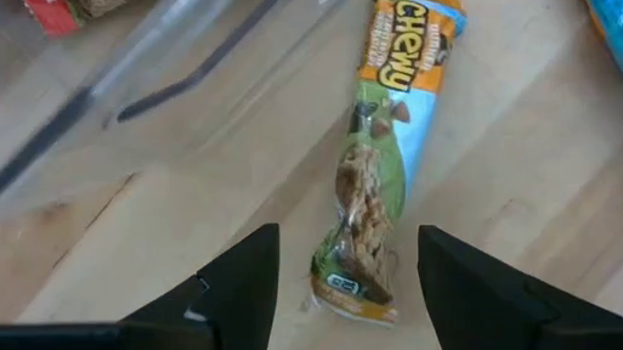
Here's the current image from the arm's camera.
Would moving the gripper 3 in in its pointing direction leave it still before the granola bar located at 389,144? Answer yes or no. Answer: no
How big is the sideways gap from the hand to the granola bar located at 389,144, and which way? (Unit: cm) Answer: right: 1.6 cm
